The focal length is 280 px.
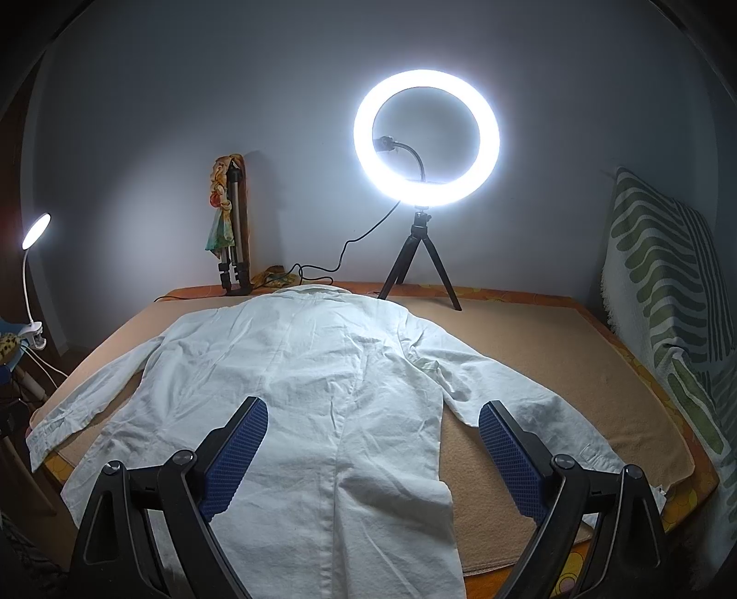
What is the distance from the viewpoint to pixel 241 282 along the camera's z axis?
25.33 inches

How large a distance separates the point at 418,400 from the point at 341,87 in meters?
0.615

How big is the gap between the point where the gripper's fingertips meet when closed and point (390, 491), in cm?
13.0

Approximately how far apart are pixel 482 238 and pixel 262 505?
0.661 metres

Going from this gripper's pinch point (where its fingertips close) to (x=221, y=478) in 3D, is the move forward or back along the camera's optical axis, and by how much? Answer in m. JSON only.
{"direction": "back", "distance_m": 0.062}

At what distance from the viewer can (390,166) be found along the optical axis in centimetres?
47.6

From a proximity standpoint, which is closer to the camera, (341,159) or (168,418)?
(168,418)

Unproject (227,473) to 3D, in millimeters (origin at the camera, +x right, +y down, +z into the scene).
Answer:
(-45, 48, 71)

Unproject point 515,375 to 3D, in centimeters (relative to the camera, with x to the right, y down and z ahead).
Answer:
(19.2, 7.4, 33.7)

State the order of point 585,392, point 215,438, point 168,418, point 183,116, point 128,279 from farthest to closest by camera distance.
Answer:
1. point 128,279
2. point 183,116
3. point 585,392
4. point 168,418
5. point 215,438

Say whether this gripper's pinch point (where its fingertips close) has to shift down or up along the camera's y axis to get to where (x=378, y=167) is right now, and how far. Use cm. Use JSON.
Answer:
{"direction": "up", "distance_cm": 31.6}

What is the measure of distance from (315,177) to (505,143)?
0.444 m

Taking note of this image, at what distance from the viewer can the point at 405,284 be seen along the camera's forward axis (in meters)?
0.675

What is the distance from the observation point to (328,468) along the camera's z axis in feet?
0.775

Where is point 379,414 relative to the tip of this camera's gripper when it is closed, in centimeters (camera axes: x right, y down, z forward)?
(0.9, 6.5, 16.6)

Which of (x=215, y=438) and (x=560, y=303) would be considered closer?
(x=215, y=438)

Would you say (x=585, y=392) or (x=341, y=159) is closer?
(x=585, y=392)

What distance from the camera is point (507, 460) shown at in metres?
0.080

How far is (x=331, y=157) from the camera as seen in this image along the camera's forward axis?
0.546 metres

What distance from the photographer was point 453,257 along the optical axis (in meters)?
0.651

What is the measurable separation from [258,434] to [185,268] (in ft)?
2.600

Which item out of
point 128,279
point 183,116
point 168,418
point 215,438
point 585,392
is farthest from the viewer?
point 128,279

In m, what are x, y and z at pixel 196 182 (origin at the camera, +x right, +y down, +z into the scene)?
(-0.447, -0.351, 0.565)

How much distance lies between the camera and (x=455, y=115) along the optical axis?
0.444 meters

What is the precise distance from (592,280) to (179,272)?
1210mm

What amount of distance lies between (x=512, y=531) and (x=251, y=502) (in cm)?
23.6

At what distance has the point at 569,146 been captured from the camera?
472 mm
